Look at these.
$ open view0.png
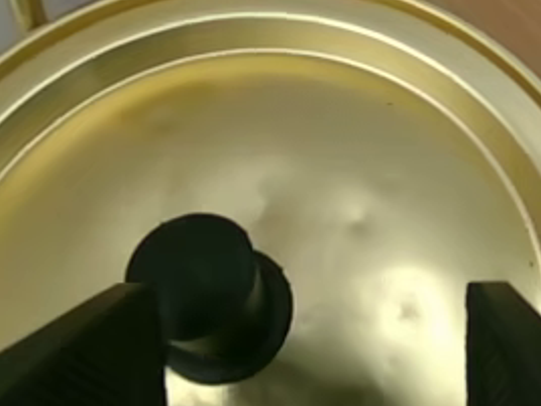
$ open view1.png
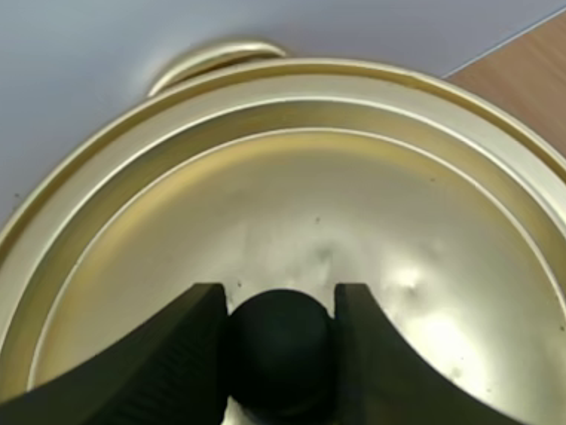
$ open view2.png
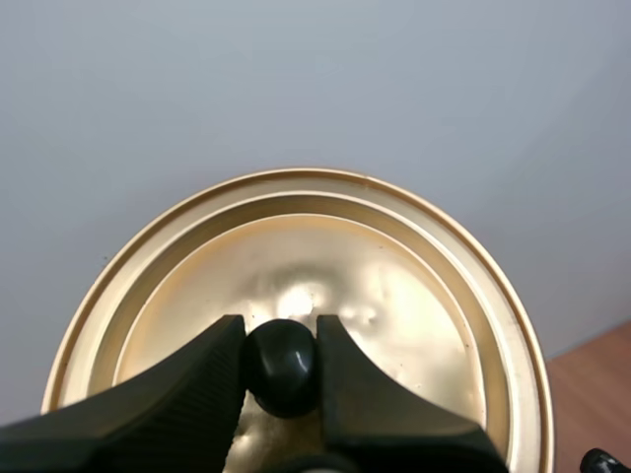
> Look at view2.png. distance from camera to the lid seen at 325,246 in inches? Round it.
6 in
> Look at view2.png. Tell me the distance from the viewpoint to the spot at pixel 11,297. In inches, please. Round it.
9 in
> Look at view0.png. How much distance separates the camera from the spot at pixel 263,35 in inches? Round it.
7 in
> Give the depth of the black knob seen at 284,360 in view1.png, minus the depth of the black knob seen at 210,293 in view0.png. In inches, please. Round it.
-1 in
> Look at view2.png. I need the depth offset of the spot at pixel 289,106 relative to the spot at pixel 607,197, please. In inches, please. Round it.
-6 in
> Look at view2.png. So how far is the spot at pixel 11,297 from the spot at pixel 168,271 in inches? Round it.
5 in
